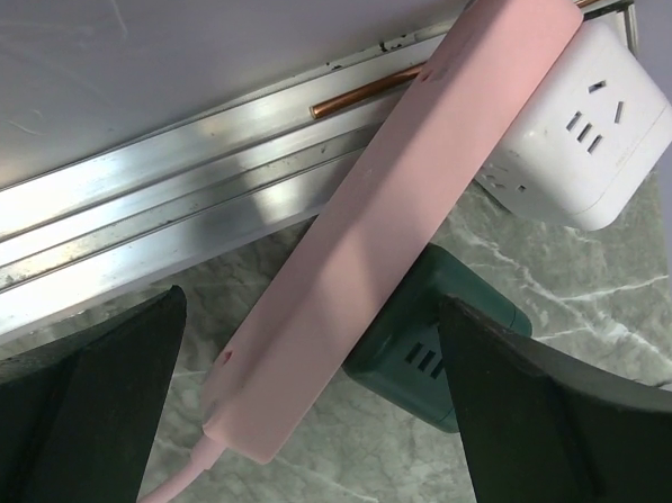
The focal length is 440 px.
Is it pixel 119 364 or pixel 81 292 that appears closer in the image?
pixel 119 364

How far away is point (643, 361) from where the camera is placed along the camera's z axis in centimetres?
27.1

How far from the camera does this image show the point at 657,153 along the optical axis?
0.17 metres

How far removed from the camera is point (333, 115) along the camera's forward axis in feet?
0.61

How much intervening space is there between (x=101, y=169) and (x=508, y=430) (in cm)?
16.1

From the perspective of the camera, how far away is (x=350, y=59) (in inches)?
7.21

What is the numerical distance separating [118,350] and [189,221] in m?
0.09

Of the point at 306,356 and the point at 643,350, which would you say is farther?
the point at 643,350

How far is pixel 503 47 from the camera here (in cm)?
14.3

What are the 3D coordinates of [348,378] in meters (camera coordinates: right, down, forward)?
(0.006, 0.062, 0.216)

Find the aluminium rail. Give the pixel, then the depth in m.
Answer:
(140,224), 0.176 m

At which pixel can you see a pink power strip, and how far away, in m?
[397, 212], 0.141 m

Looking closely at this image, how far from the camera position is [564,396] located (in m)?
0.07

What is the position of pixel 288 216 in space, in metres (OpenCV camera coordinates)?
(-0.020, -0.015, 0.189)

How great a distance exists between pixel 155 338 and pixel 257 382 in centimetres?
3.4

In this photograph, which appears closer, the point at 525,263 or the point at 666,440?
the point at 666,440

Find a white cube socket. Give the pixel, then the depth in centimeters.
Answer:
[583,134], 15.2 centimeters

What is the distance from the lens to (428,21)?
0.585 feet

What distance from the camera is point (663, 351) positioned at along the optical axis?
27.4cm

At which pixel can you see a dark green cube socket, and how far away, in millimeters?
(430,348), 154 millimeters

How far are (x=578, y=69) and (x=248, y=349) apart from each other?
0.478ft
